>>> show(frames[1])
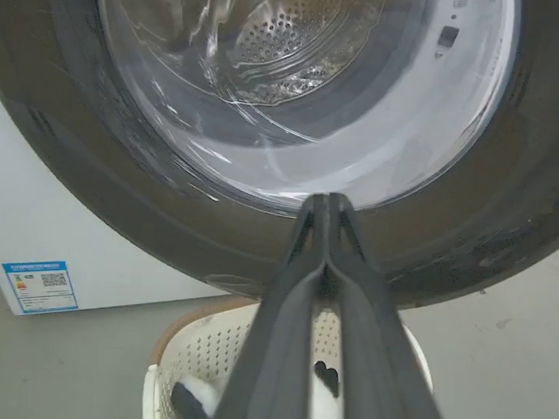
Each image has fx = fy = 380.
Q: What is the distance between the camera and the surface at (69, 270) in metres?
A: 0.534 m.
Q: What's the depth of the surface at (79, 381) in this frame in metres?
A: 0.557 m.
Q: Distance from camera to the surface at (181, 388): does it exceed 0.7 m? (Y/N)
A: N.
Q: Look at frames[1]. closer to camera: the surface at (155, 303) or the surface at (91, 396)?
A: The surface at (91, 396).
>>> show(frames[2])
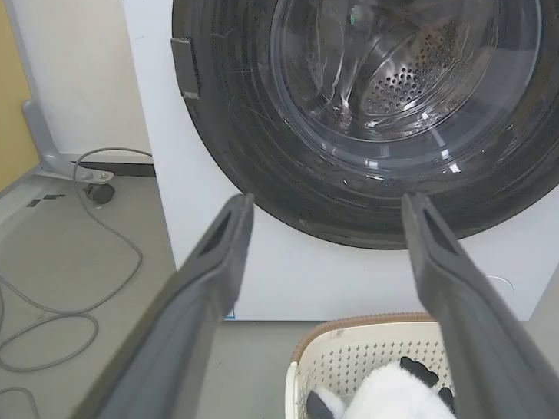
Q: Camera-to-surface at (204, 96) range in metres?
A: 0.418 m.
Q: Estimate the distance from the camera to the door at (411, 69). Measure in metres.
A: 0.455 m.
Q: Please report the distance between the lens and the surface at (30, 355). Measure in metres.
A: 0.696 m.
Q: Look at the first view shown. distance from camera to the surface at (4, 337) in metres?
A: 0.588 m.
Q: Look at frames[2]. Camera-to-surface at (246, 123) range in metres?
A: 0.444 m.
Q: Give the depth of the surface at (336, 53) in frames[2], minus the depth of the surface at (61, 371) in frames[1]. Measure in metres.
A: -0.111 m.
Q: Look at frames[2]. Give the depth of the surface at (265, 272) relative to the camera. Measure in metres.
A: 0.611 m.
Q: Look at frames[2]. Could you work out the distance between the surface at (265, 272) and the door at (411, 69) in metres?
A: 0.373 m.
